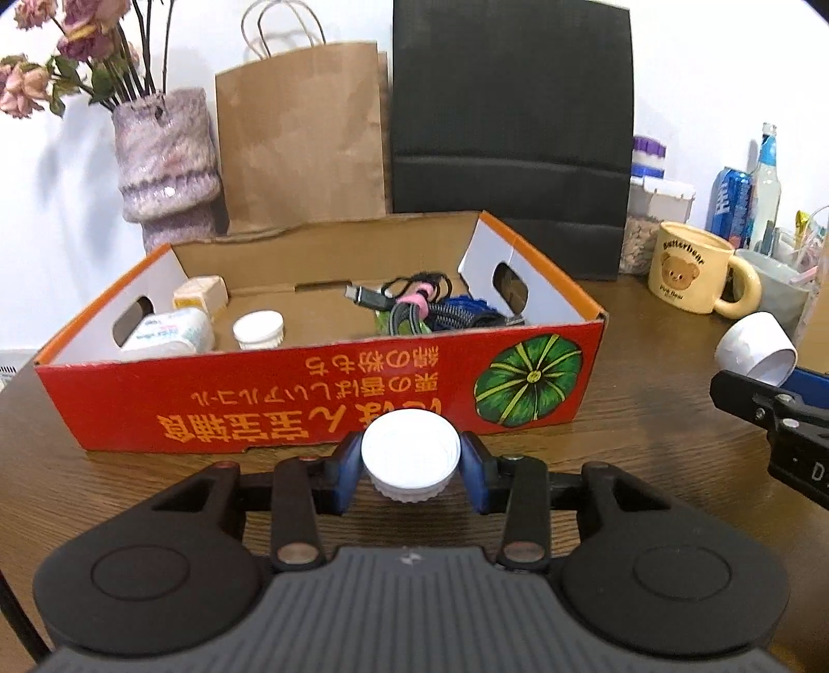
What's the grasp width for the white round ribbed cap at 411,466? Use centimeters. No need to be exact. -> 3 centimeters
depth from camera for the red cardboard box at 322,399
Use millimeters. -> 178 millimeters
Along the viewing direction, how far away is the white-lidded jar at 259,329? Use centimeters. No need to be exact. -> 28 centimeters
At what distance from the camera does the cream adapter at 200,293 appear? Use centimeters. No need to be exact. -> 31 centimeters
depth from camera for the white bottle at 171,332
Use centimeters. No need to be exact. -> 22 centimeters
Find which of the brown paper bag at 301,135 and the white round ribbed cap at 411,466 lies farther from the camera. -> the brown paper bag
